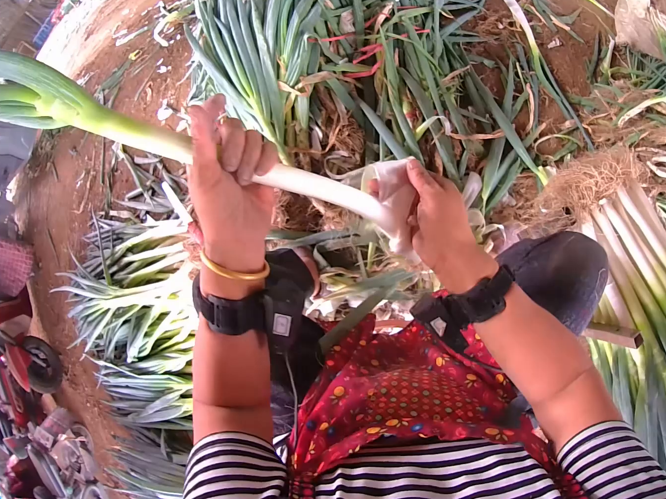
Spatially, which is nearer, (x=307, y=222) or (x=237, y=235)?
(x=237, y=235)

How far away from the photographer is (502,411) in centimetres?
28.9

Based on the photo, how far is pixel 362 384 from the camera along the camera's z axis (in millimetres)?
378

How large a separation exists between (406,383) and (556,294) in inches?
9.45

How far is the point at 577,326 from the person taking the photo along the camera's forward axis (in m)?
0.311

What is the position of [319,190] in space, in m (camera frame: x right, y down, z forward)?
(-0.013, -0.053, 0.271)

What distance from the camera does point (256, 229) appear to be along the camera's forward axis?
0.251 m

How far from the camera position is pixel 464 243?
0.867 ft

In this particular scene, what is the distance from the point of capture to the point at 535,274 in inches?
14.93

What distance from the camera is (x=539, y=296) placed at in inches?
14.24

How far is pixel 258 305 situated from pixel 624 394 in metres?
0.652

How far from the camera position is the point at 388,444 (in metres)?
0.223

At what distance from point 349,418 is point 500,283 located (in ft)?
0.780

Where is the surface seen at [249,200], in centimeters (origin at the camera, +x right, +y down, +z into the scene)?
(-7.1, -4.0, 24.4)

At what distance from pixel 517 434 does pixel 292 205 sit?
718 millimetres

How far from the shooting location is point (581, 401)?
18.9cm

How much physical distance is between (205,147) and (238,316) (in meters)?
0.143

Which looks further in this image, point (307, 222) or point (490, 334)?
point (307, 222)

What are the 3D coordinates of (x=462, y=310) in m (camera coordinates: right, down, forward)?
(0.128, 0.063, 0.281)

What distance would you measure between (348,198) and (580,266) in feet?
1.089
